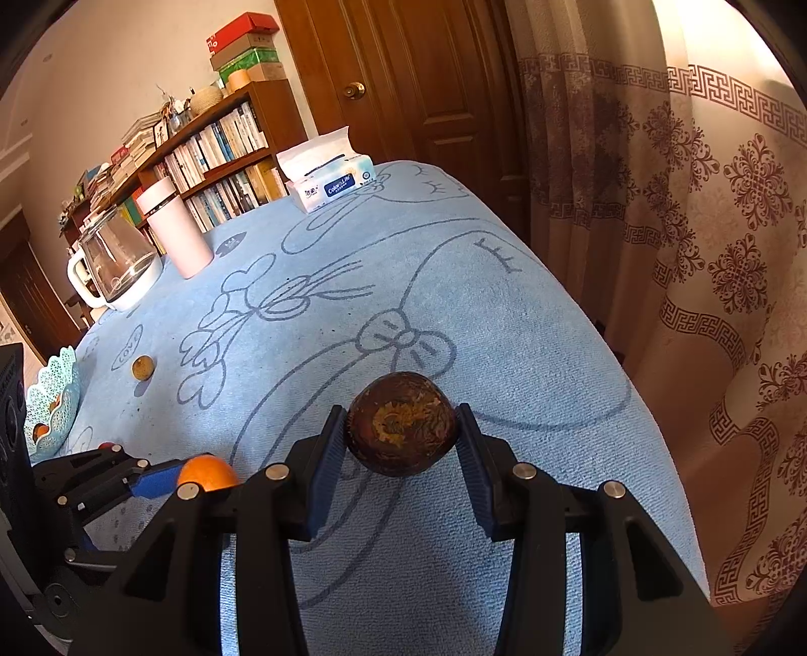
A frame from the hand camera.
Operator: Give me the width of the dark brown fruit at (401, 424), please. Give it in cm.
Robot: It's about 3.9 cm across.
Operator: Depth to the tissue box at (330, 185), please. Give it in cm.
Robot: Maybe 41.6 cm.
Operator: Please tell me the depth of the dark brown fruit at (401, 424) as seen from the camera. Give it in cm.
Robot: 10.3 cm.
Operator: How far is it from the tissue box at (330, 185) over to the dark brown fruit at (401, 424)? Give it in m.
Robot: Just about 0.413 m.
